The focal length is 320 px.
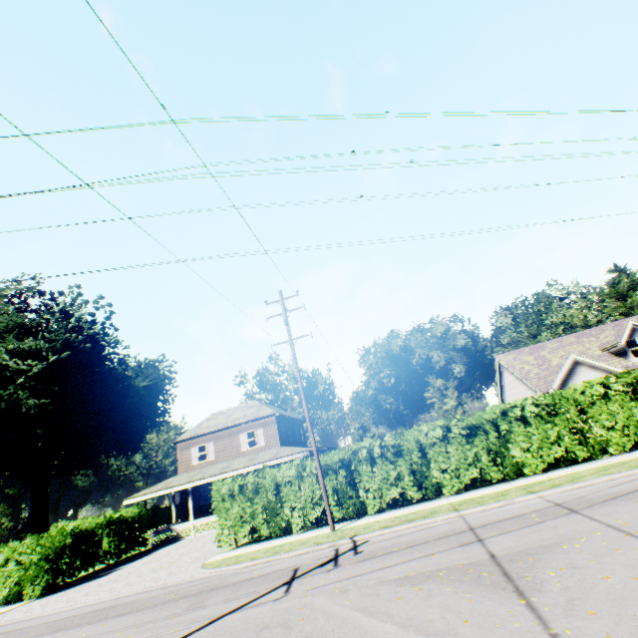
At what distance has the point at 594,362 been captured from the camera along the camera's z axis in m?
23.5

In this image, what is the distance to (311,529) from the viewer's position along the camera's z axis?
49.4ft

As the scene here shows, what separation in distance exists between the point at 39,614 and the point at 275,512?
10100 millimetres

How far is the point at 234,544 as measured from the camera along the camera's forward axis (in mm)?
17109

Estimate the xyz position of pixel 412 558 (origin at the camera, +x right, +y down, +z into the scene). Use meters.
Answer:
(2.45, 6.31, 8.39)

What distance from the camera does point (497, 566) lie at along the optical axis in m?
6.68

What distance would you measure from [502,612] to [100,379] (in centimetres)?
5279

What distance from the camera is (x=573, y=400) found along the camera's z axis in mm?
14609

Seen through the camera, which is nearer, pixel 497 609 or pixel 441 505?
pixel 497 609

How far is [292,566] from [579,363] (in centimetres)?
2512

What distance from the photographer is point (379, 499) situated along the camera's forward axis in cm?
1484

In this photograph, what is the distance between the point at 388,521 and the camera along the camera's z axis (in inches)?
497

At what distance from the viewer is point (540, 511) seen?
30.8ft

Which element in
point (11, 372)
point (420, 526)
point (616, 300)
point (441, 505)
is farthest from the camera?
point (616, 300)

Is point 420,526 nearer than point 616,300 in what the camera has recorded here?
Yes

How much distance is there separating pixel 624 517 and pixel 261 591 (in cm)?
934

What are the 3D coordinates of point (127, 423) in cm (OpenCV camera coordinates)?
(-2884, 1565, 4794)

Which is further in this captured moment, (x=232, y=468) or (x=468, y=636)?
(x=232, y=468)

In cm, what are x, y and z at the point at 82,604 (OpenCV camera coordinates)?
(-953, 1149, 1284)

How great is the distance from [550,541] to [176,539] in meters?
28.0

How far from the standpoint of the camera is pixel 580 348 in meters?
27.2

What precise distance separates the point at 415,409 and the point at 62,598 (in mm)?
58244

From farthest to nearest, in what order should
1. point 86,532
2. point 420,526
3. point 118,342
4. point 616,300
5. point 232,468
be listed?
point 616,300
point 118,342
point 232,468
point 86,532
point 420,526
